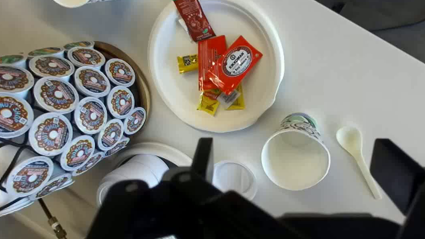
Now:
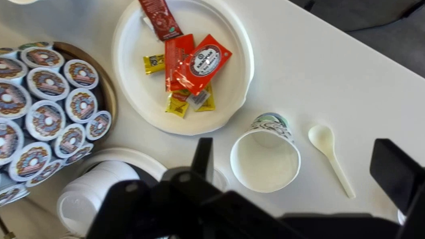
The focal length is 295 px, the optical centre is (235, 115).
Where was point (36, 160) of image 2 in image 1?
[82, 152]
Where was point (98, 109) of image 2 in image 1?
[135, 105]
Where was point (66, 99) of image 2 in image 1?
[108, 96]
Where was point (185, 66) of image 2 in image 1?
[217, 66]
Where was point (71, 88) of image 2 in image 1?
[112, 85]
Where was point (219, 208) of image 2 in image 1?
on the gripper
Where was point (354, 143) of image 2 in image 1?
hidden
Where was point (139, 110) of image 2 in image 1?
[172, 107]
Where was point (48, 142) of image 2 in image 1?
[92, 135]
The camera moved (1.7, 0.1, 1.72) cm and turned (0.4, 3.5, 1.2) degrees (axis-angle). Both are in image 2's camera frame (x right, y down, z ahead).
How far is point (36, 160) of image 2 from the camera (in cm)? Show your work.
Match in image 1: (82, 152)
Lens distortion: small
With the camera's turn undone = (82, 152) rotated by (-0.4, -3.5, -1.2) degrees = (59, 159)
Parallax in x = 59 - 36 = 23 px
Pixels from centre = 59 - 235 = -176 px
Depth = (focal length * move right - pixels from centre * move ahead) / parallax = (295 * 1.7 - (-176) * 1.72) / 23 = (501.5 - (-302.72)) / 23 = 804.22 / 23 = 35.0 cm
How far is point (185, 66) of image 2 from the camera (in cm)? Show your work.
Match in image 1: (217, 66)
Lens distortion: small
With the camera's turn undone = (217, 66) rotated by (-0.4, -3.5, -1.2) degrees = (198, 68)
Parallax in x = 198 - 185 = 13 px
Pixels from centre = 198 - 235 = -37 px
Depth = (focal length * move right - pixels from centre * move ahead) / parallax = (295 * 1.7 - (-37) * 1.72) / 13 = (501.5 - (-63.64)) / 13 = 565.14 / 13 = 43.5 cm
